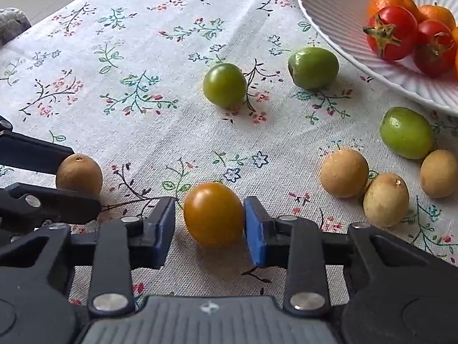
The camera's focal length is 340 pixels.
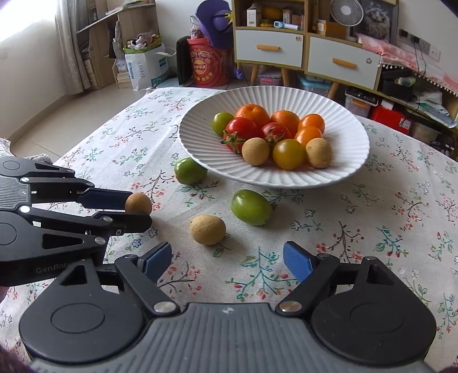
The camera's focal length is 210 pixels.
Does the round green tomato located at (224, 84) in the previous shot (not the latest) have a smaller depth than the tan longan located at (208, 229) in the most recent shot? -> no
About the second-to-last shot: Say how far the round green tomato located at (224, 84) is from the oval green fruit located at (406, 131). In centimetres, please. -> ~10.9 centimetres
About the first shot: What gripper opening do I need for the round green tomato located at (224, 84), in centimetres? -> ~2.9 centimetres
